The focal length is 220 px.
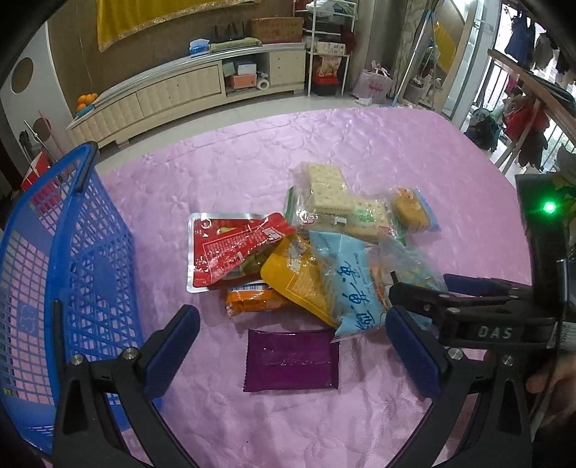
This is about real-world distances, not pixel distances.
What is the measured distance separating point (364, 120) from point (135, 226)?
445 millimetres

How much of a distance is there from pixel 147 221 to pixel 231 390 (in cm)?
22.4

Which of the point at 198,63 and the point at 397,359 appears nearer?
the point at 397,359

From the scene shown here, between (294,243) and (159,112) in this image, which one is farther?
(159,112)

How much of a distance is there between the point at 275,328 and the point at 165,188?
0.793 ft

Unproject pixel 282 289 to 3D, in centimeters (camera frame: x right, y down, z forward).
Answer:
(-0.7, 3.8, 17.1)

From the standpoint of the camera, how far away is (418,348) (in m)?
0.072

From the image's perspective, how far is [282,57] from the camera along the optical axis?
1091mm

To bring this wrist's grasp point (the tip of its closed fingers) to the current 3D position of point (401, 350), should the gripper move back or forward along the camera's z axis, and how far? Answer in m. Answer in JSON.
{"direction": "back", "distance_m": 0.045}

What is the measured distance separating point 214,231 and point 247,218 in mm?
40

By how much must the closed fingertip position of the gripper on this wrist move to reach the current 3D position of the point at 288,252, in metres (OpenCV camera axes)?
(-0.002, -0.025, 0.063)

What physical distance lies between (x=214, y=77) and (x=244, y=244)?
1.409 metres

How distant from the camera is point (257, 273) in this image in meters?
0.190

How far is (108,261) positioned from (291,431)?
22.6 cm

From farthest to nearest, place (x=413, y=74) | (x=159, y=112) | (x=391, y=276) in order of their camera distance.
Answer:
(x=413, y=74) → (x=159, y=112) → (x=391, y=276)

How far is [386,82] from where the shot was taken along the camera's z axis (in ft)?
4.089

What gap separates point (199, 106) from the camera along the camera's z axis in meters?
1.169

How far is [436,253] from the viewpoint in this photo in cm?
22.9

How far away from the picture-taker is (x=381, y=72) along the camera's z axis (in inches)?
48.02

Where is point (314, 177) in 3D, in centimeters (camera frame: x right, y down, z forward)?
(2.7, -7.4, 24.7)

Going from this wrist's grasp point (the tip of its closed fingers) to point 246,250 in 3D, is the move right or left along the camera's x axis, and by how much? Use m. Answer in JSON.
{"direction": "left", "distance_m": 0.042}

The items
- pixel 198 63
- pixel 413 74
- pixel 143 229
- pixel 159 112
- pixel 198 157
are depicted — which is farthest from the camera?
pixel 413 74

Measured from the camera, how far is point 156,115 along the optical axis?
1.063 m

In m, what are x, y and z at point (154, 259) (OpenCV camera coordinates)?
(-0.155, 0.021, 0.216)

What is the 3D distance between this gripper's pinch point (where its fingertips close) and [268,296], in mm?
53

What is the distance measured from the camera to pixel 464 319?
0.292 ft

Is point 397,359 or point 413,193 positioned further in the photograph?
point 413,193
